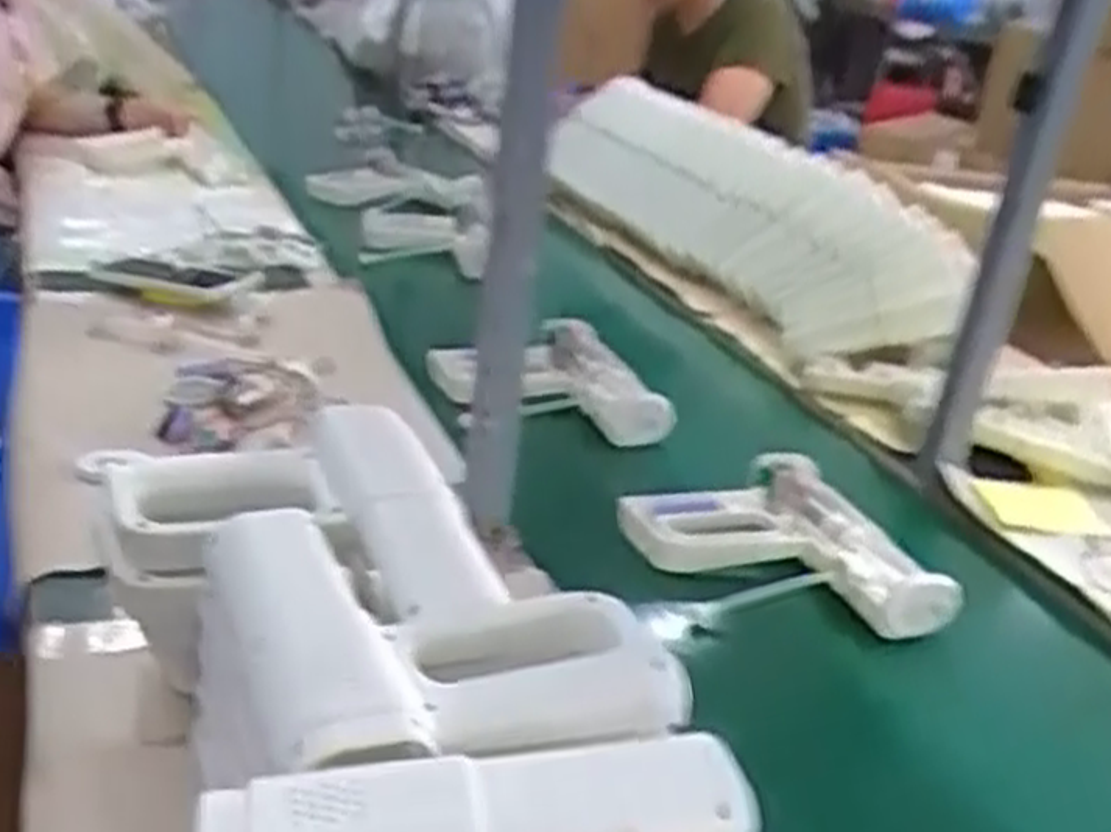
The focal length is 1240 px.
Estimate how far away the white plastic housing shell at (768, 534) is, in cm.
93.7
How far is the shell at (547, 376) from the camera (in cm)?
120.1
